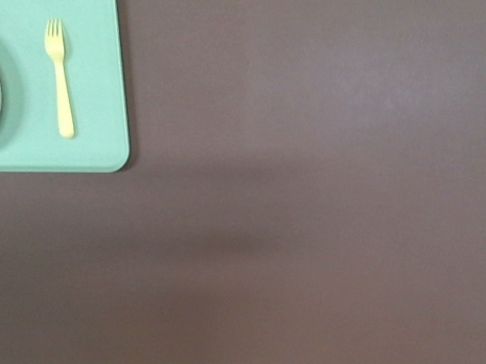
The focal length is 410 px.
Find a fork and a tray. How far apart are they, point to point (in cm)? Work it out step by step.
Fork: at (58, 78), depth ≈ 55.9 cm
Tray: at (94, 137), depth ≈ 57.9 cm
Offset across the image ≈ 8.8 cm
Depth offset = 57.9 − 55.9 = 2.0 cm
Distance = √(offset across the image² + depth offset²) = √(8.8² + 2.0²) = 9.0 cm
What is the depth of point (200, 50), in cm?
54.2
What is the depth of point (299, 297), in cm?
62.9
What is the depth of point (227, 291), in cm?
63.3
